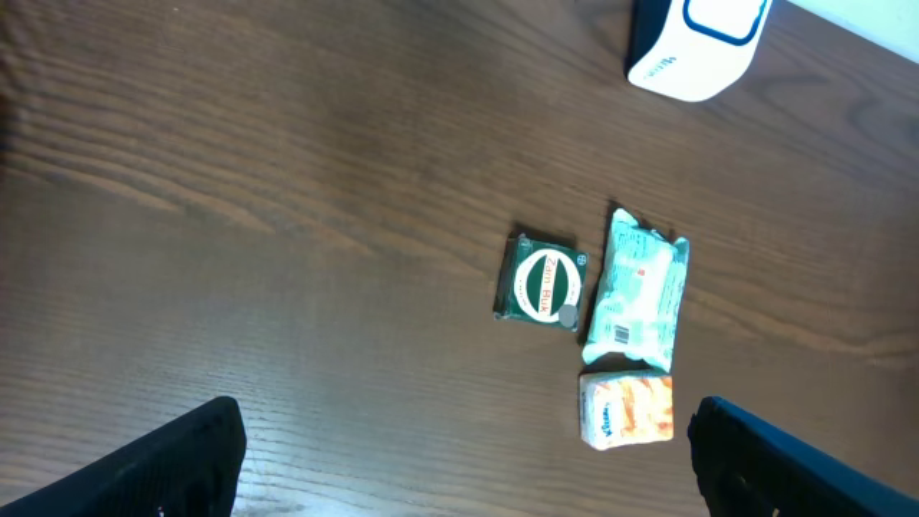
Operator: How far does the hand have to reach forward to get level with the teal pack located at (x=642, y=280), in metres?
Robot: It's 0.260 m.
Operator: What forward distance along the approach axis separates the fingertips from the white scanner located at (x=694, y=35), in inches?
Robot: Close to 13.1 in.
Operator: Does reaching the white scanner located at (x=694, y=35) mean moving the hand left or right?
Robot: Looks like right.
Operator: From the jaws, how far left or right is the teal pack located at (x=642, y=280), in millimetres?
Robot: It comes to 144 mm right.
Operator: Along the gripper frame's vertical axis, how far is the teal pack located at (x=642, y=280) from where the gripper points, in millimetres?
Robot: Move 108 mm down.
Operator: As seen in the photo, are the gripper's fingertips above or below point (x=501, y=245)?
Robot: The gripper's fingertips appear below point (x=501, y=245) in the photo.
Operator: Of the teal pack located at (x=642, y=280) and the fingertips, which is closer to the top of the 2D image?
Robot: The teal pack located at (x=642, y=280) is closer to the top edge than the fingertips.
